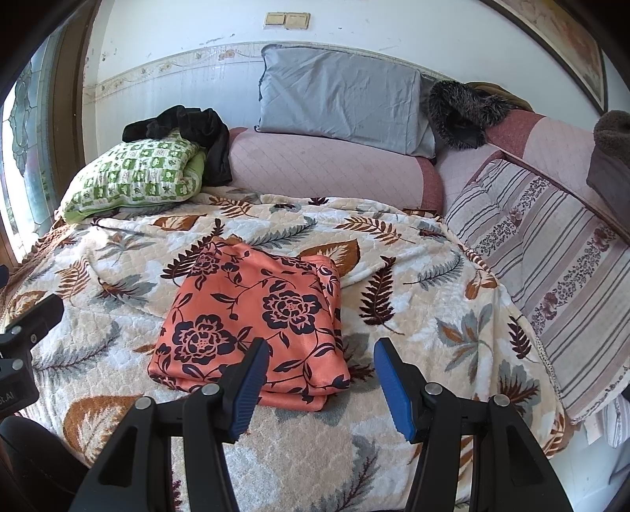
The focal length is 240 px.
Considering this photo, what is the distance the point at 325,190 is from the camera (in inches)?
27.03

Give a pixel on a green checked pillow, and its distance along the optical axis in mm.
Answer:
(134, 177), 473 mm

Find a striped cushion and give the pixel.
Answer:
(551, 268)

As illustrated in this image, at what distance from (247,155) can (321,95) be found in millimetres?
330

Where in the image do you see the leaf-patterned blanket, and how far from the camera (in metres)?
[414,299], 0.430 metres

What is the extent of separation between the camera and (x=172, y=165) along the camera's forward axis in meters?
0.511

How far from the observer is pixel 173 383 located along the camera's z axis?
23.0 cm

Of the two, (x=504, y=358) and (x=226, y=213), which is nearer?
(x=504, y=358)

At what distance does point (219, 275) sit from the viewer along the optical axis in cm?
34.2

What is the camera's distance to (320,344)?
280 mm

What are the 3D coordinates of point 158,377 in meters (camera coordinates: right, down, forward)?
(-0.195, 0.120, 0.227)

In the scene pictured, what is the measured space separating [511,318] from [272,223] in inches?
23.34

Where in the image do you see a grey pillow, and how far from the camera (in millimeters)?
(343, 99), 649 millimeters

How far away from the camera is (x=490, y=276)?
0.435m

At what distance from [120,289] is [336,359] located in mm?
400

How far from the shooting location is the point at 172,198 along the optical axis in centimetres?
54.6

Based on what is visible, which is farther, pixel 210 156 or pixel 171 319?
pixel 210 156

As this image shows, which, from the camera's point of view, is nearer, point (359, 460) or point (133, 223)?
point (359, 460)

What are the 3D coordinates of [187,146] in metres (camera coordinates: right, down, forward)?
(-0.403, -0.402, 0.578)

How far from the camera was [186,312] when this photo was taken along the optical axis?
272 millimetres

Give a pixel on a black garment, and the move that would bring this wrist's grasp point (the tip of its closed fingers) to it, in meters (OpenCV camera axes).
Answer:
(189, 130), offset (-0.413, -0.505, 0.453)

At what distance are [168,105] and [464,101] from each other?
1.179m
